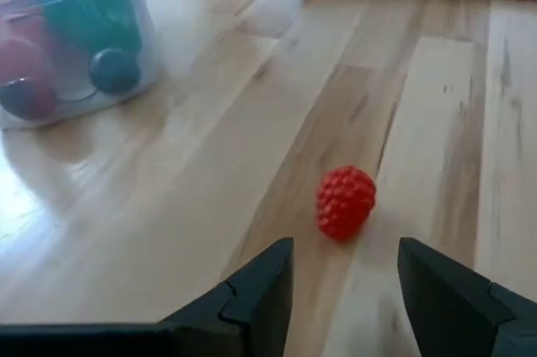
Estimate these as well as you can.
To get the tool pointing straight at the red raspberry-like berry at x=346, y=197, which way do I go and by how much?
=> 0.1 cm left and 1.2 cm up.
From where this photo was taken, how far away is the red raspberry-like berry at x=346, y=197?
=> 12.6 cm.
